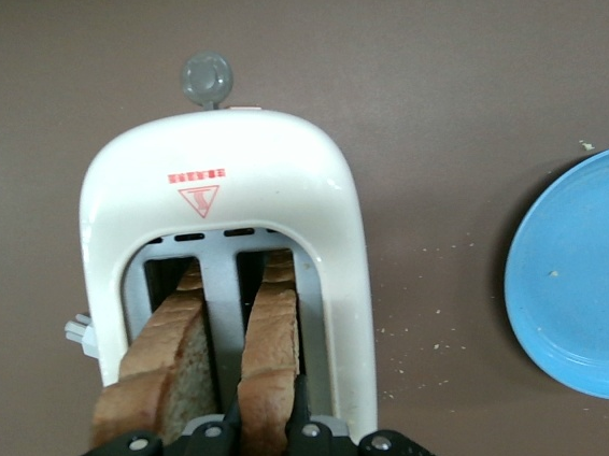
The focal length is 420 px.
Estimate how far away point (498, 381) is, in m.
0.351
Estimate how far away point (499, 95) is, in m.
0.311
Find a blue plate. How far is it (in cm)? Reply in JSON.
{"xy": [572, 258], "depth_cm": 32.4}
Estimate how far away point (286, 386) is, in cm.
12.6
